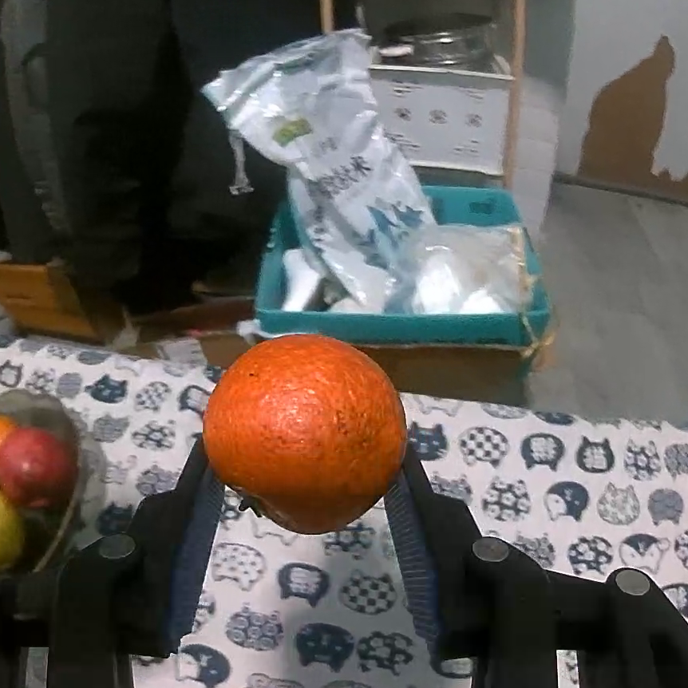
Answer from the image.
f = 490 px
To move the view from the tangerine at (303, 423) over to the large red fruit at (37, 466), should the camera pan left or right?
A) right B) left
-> B
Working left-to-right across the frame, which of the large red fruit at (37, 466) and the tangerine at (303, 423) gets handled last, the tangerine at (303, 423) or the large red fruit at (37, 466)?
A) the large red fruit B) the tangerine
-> B
